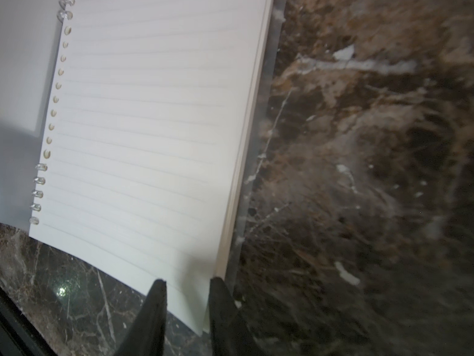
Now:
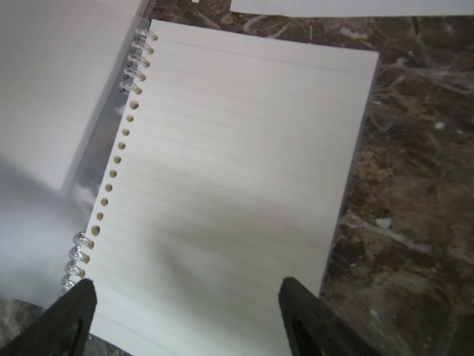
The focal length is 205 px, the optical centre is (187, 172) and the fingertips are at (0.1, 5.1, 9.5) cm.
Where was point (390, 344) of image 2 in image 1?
[369, 202]
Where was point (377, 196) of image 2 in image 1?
[331, 24]
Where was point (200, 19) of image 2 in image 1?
out of view
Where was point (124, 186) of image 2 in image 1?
[64, 120]
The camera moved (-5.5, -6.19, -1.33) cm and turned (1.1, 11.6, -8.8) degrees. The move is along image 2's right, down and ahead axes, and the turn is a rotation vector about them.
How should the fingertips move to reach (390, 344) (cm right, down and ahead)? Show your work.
Match in image 1: (369, 202)
Lens distortion: small
With the camera's turn undone = (369, 202) rotated by (-1.1, -11.6, 8.8) degrees = (300, 223)
Shift in y = 223 - 344 = -121 px
Pixels from centre = 223 - 172 = 51 px
Depth = (focal length · move down - pixels from centre · move ahead) / shift = (205 · (-6.19) - 51 · (-1.33)) / (-121) = (-1268.95 - (-67.83)) / (-121) = -1201.12 / (-121) = 9.9 cm
Right of the camera ≈ 9.9 cm
Down from the camera ≈ 7.8 cm
From the fingertips = (right, down, depth) - fingertips = (9.9, 7.8, 9.9) - (0.1, 5.1, 9.5) = (9.8, 2.7, 0.4) cm
Between the fingers? no
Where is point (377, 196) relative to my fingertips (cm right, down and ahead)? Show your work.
Match in image 1: (331, 24)
Lens distortion: small
With the camera's turn undone = (331, 24) rotated by (-1.1, -11.6, 8.8) degrees = (292, 64)
Shift in y = 64 - 196 = -132 px
Pixels from centre = 64 - 172 = -108 px
Depth = (focal length · move down - pixels from centre · move ahead) / shift = (205 · (-6.19) - (-108) · (-1.33)) / (-132) = (-1268.95 - 143.64) / (-132) = -1412.59 / (-132) = 10.7 cm
Right of the camera = (x - centre x) · depth / focal length = (377 - 187) · 10.7 / 205 = 9.9 cm
Down from the camera = (y - centre y) · depth / focal length = (196 - 172) · 10.7 / 205 = 1.3 cm
From the fingertips = (right, down, depth) - fingertips = (9.9, 1.3, 10.7) - (0.1, 5.1, 9.5) = (9.8, -3.8, 1.2) cm
Between the fingers? no
